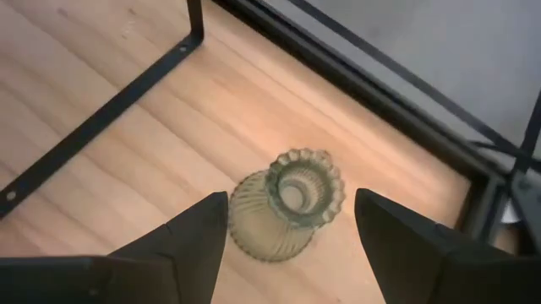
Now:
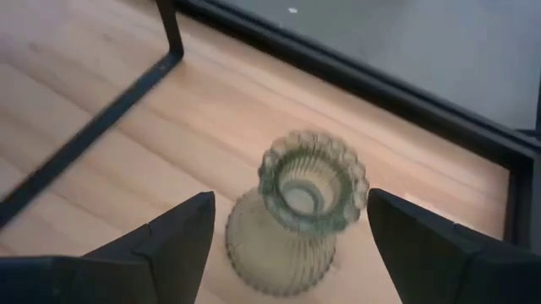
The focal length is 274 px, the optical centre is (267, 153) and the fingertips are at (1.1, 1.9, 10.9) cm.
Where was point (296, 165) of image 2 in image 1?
[294, 171]
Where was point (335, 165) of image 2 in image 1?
[323, 177]
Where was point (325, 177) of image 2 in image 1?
[315, 183]
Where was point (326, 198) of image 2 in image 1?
[312, 199]
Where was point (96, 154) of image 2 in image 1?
[122, 126]
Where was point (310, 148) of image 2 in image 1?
[306, 162]
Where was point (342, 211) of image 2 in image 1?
[322, 214]
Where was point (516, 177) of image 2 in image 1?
[475, 188]
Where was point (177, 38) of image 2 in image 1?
[199, 20]
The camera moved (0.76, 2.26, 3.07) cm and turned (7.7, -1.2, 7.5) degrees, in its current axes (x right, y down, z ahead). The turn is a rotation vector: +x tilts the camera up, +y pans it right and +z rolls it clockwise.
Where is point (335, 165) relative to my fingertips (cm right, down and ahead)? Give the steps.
In image 1: (323, 177)
Lens distortion: small
Corrected for the turn = (323, 177) rotated by (-7.7, 1.2, -7.5) degrees = (335, 207)
Parallax in y = 207 - 165 = 42 px
Pixels from centre = 207 - 153 = 54 px
Depth = (focal length * move down - pixels from centre * move ahead) / parallax = (274 * 2.26 - 54 * 3.07) / 42 = (619.24 - 165.78) / 42 = 453.46 / 42 = 10.8 cm
Right of the camera = (x - centre x) * depth / focal length = (335 - 267) * 10.8 / 274 = 2.7 cm
Down from the camera = (y - centre y) * depth / focal length = (165 - 153) * 10.8 / 274 = 0.5 cm
Offset = (right, down, depth) - fingertips = (2.7, 0.5, 10.8) - (1.1, 1.9, 10.9) = (1.6, -1.4, -0.1) cm
If I closed now, would that point be between the fingertips? maybe
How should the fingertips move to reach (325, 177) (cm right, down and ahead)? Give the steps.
In image 1: (315, 183)
Lens distortion: small
Corrected for the turn = (315, 183) rotated by (-7.7, 1.2, -7.5) degrees = (328, 214)
Parallax in y = 214 - 177 = 37 px
Pixels from centre = 214 - 153 = 61 px
Depth = (focal length * move down - pixels from centre * move ahead) / parallax = (274 * 2.26 - 61 * 3.07) / 37 = (619.24 - 187.27) / 37 = 431.97 / 37 = 11.7 cm
Right of the camera = (x - centre x) * depth / focal length = (325 - 267) * 11.7 / 274 = 2.5 cm
Down from the camera = (y - centre y) * depth / focal length = (177 - 153) * 11.7 / 274 = 1.0 cm
Offset = (right, down, depth) - fingertips = (2.5, 1.0, 11.7) - (1.1, 1.9, 10.9) = (1.4, -0.9, 0.8) cm
If I closed now, would that point be between the fingertips? maybe
